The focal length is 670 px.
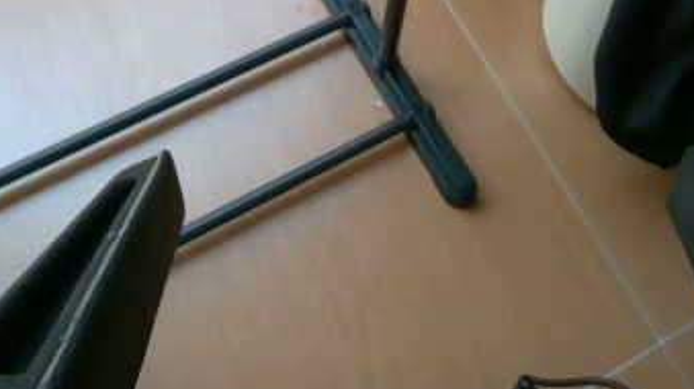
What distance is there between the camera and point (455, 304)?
0.780 m

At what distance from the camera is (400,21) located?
73.8cm

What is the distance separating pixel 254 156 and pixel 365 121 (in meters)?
0.145

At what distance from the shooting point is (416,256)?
2.617 ft

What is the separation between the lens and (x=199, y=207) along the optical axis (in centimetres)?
80.9

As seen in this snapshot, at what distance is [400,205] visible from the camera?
817mm

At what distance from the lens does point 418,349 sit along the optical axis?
764mm

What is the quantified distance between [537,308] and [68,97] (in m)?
0.631

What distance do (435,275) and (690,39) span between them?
0.377 m

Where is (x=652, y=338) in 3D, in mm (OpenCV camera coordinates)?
(362, 171, 770)

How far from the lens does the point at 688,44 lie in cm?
56.3

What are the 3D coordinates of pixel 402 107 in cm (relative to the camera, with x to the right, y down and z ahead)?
(7.0, -10.8, 83.3)

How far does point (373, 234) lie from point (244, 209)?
156 millimetres

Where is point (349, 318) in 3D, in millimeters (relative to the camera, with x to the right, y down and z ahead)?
(4, 143, 774)

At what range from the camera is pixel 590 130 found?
850 mm

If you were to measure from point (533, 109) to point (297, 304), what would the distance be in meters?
0.389

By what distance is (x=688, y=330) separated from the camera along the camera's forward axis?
773 mm

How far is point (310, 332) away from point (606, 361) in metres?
0.346
